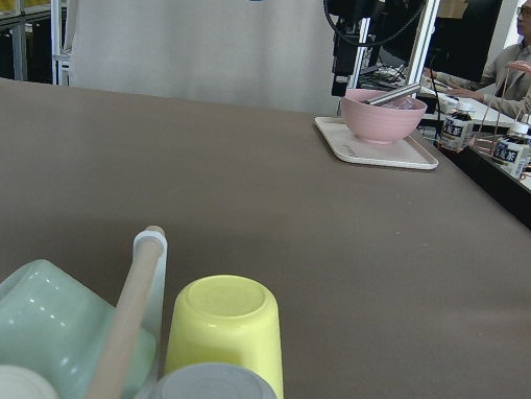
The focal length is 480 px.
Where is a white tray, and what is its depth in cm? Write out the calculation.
Pixel: (405, 153)
Edge pixels: (324, 135), (437, 164)
Size in pixels = sqrt((437 - 324)^2 + (164 - 135)^2) = 117 px
Real size ≈ 25.6 cm
Distance = focal length * real size / size in pixels = 480 * 25.6 / 117 = 105.0 cm
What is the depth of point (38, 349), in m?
0.24
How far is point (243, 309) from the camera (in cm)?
25.5
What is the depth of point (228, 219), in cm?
69.9
